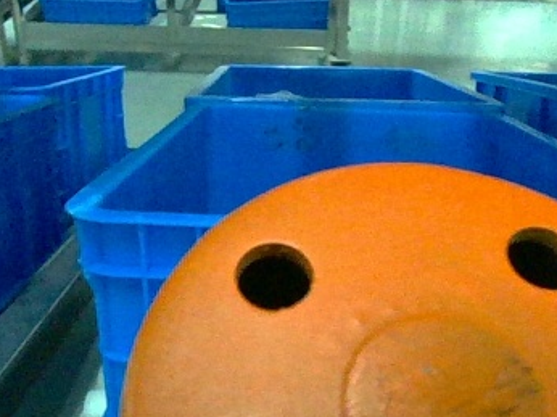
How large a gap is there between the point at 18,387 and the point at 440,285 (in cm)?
43.3

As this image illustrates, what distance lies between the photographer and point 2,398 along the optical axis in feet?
1.373

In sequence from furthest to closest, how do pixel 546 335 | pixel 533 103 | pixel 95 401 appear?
pixel 533 103
pixel 95 401
pixel 546 335

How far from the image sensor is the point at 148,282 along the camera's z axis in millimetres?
305

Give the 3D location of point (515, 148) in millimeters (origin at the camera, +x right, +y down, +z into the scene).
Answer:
(215, -53, 603)

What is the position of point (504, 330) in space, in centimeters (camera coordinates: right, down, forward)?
(2.7, 1.5, 7.6)

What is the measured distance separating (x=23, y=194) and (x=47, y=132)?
0.098 metres

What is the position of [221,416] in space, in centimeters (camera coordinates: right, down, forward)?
(-0.6, 2.4, 7.1)

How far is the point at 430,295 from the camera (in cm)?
7.9

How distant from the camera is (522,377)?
0.239 ft

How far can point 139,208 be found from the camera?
0.412 m

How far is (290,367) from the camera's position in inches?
2.92

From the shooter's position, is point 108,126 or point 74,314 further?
point 108,126

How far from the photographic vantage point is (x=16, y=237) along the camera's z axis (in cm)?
61.5

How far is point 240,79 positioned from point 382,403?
108.3 centimetres

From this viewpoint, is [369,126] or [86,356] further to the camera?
[369,126]

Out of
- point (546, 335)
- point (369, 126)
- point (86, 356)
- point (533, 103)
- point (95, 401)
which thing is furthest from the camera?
point (533, 103)

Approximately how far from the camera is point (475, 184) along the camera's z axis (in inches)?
3.69

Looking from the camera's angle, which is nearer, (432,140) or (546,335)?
(546,335)

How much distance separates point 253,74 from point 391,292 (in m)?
1.070

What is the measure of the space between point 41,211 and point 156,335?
0.647m

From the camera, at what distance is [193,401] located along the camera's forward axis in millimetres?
72

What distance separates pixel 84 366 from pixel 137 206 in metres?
0.171
